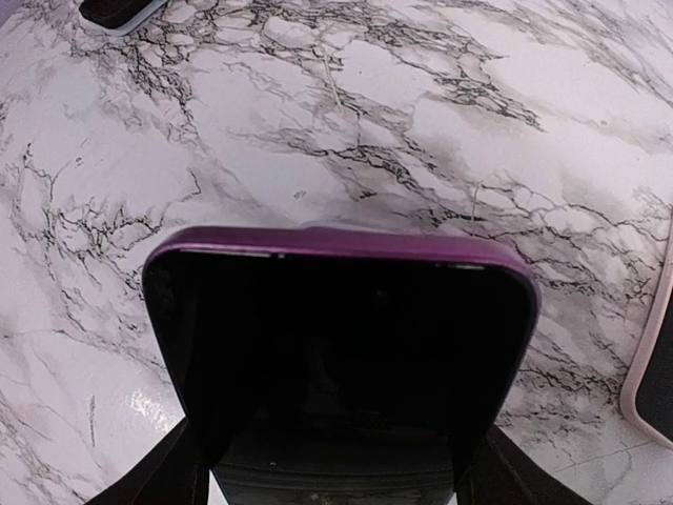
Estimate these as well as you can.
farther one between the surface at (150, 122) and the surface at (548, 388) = The surface at (150, 122)
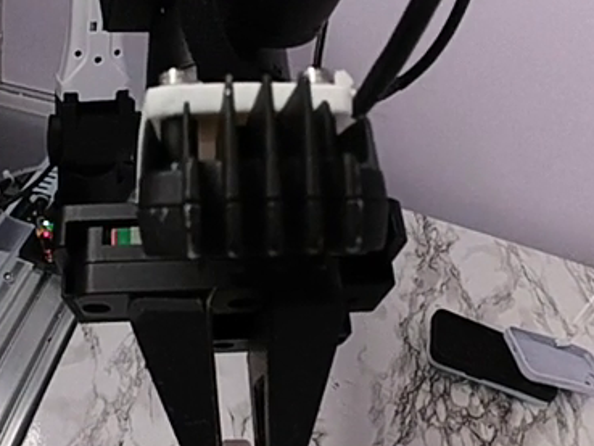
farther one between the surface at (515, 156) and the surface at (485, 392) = The surface at (515, 156)
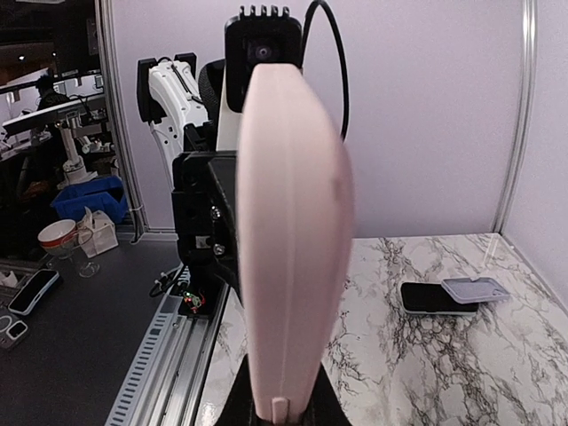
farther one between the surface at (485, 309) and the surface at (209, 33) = The surface at (209, 33)
